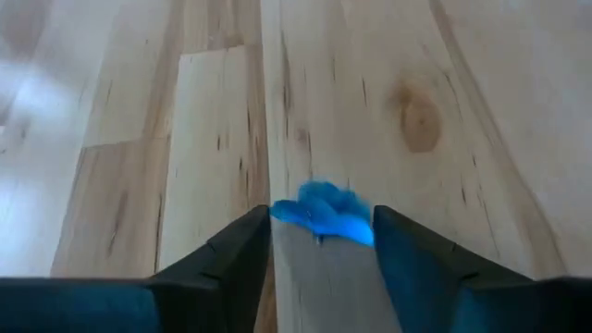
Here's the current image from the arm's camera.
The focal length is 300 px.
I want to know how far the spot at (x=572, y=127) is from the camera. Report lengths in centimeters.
12.0 centimeters

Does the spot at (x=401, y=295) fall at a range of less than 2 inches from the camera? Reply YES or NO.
NO

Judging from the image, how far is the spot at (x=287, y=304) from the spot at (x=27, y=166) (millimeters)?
135 millimeters

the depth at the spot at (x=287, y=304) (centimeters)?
10.4 centimeters

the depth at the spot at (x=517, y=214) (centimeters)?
10.9 centimeters

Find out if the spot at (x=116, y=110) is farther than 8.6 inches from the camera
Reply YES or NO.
NO

